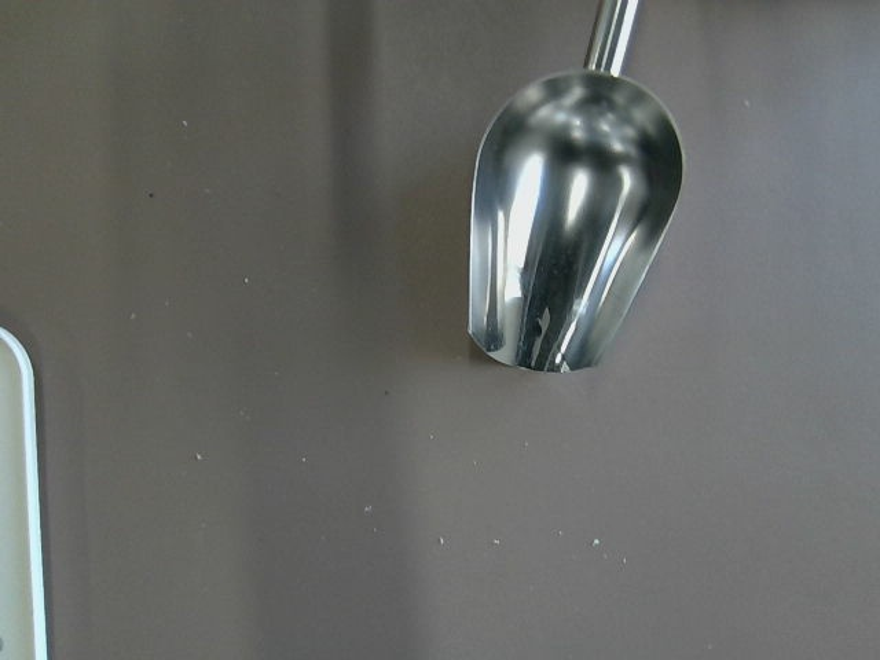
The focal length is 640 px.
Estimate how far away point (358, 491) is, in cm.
33.9
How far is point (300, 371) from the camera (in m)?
0.34
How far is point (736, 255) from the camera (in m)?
0.33
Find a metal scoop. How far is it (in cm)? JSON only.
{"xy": [579, 161], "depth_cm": 30.7}
